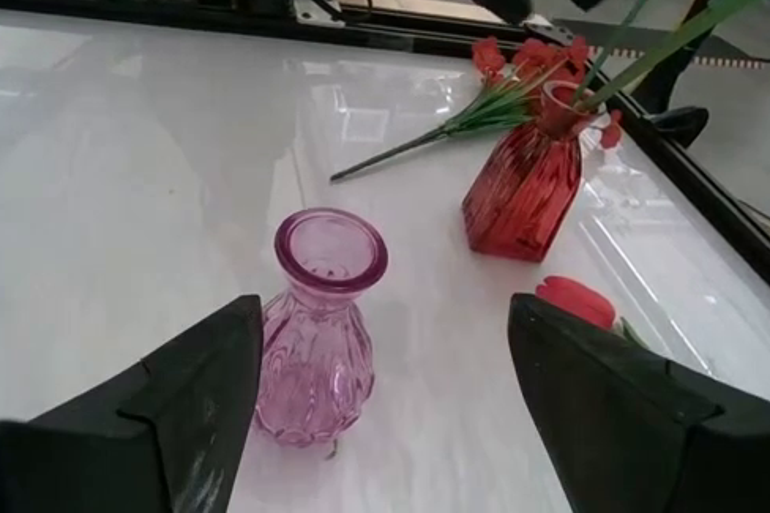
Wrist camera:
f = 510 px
Prompt: Suppose the camera faces due south. Is the pink vase seen at [317, 378] on the west or east side of the red vase seen at [524, 190]?
Response: East.

Prompt: Copying the photo's arrangement of the pink vase seen at [317, 378] and the red vase seen at [524, 190] onto a shelf, which side would the pink vase seen at [317, 378] occupy, right or left?
Response: Left.

Prompt: If the pink vase seen at [317, 378] and the red vase seen at [524, 190] were lined up directly in front of the lens without changing how far each is from it, which would stay fully visible, the red vase seen at [524, 190] or the pink vase seen at [317, 378]?
Response: The pink vase.

